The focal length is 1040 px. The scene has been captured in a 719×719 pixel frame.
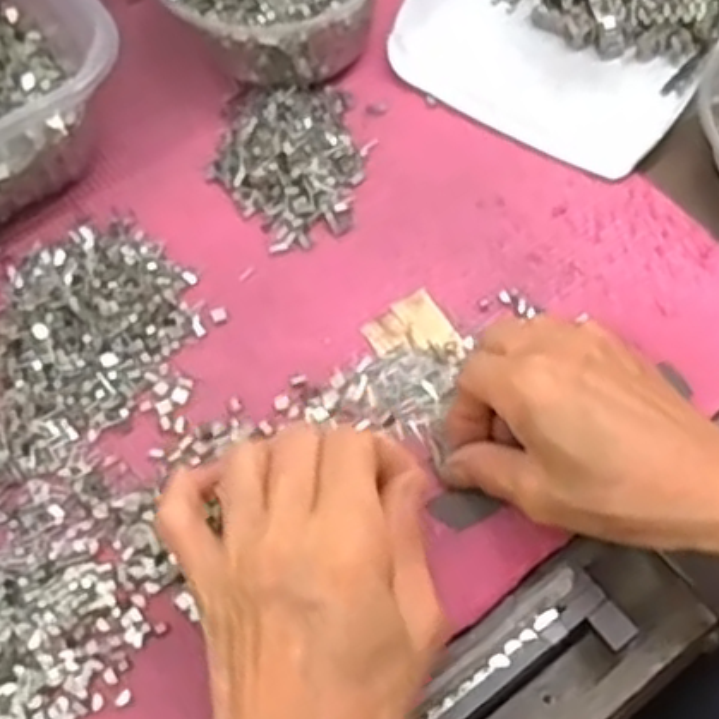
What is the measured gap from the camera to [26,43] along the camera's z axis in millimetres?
553

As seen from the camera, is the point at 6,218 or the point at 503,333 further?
the point at 6,218

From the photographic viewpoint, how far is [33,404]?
472mm

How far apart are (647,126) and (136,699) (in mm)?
349

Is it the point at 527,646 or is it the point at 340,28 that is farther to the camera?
the point at 340,28

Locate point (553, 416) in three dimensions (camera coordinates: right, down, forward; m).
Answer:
(0.069, 0.020, 0.366)

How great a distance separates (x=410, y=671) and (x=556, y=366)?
12.0cm

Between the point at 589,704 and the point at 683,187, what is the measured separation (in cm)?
24.4

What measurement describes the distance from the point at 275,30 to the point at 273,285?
0.120 meters

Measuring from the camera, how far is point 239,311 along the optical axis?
48.8 cm

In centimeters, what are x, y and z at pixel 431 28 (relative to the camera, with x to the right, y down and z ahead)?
(3.8, -16.9, 54.0)

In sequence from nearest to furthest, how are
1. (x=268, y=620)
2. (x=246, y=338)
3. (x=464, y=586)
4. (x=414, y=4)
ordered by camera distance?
(x=268, y=620) → (x=464, y=586) → (x=246, y=338) → (x=414, y=4)

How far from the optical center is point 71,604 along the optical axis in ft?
1.399

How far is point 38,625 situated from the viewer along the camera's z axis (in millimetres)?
423

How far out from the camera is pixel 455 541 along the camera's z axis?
1.397 feet

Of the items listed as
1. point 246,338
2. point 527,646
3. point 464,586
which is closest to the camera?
point 527,646

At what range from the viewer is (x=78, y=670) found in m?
0.414

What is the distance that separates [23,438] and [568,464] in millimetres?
239

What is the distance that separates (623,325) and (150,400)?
0.695 ft

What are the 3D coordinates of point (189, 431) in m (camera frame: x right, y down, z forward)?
(-0.072, 0.031, 0.459)

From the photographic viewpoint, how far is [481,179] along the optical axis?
51.1cm

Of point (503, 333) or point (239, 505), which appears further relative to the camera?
point (503, 333)

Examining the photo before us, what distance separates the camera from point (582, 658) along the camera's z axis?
1.326ft
